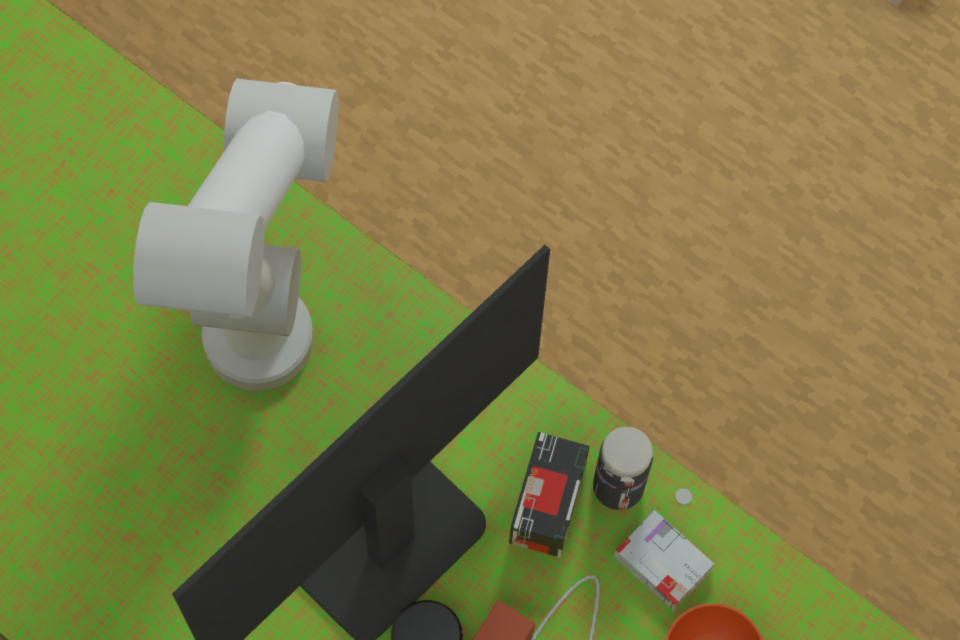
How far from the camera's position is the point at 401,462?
2294 mm

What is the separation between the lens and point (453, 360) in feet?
7.252

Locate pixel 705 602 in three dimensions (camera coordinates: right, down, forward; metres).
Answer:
(0.271, 0.339, 2.527)

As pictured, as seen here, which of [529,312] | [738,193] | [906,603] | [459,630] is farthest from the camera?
[738,193]

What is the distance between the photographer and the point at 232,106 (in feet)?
7.665

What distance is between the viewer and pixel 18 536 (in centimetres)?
254.6

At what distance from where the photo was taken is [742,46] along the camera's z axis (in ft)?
11.910

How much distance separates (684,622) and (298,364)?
0.567m

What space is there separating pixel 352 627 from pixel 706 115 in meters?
1.401

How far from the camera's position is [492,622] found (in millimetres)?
2470

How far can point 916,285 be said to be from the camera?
11.384ft

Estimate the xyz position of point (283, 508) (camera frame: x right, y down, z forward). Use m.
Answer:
(-0.197, 0.189, 2.112)

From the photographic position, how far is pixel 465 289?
136.09 inches

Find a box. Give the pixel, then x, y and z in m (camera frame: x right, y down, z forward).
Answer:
(548, 494), at (0.081, 0.207, 2.497)

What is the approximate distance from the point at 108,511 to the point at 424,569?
392mm

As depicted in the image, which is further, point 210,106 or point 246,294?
point 210,106

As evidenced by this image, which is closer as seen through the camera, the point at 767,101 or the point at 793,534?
the point at 793,534

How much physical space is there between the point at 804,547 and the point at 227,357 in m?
1.127
